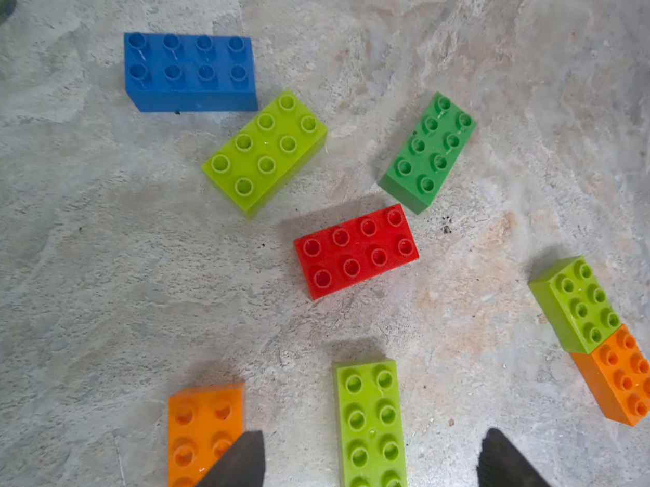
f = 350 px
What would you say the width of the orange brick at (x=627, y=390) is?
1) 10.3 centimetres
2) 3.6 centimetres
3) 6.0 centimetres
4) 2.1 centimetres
2)
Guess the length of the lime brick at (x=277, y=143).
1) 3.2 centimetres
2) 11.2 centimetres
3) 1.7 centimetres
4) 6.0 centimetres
4)
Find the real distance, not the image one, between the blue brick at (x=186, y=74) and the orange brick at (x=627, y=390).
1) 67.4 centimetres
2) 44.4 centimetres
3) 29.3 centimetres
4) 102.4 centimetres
3)
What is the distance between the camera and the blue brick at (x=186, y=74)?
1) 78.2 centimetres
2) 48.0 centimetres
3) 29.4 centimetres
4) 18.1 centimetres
4)
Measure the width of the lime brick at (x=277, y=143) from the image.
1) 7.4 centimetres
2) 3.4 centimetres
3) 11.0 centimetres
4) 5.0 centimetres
2)
